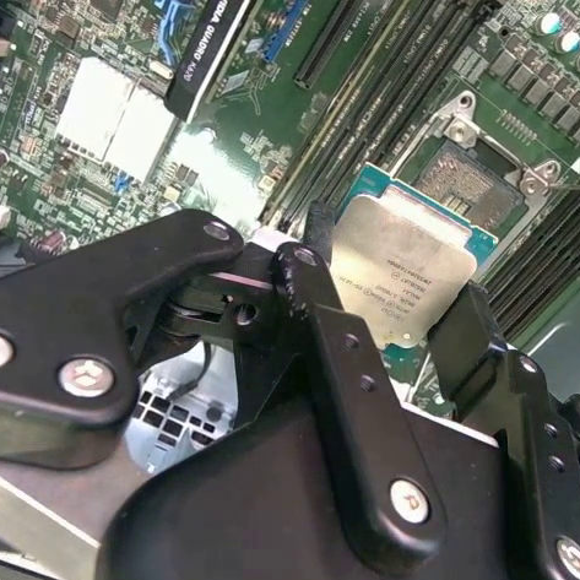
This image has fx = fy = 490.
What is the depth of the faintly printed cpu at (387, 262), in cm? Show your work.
Real size ≈ 4.2 cm
Opposite edges: (335, 231), (452, 301)
Apparent size = √((452 - 335)² + (301 - 231)²) = 136 px
Depth = focal length · real size / apparent size = 490 · 4.2 / 136 = 15.1 cm
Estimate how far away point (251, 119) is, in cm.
23.2
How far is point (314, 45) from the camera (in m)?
0.216
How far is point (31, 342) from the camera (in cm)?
6.0
